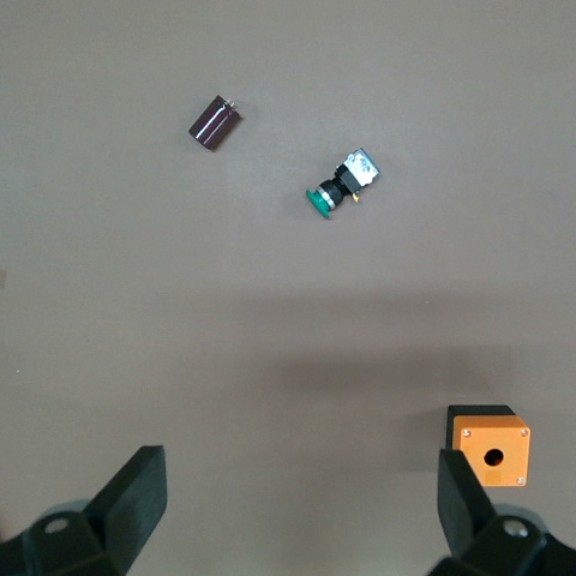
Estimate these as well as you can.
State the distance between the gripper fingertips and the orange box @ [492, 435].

It measures 404 mm.

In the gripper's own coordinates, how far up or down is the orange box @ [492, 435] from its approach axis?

Move the gripper 140 mm down.

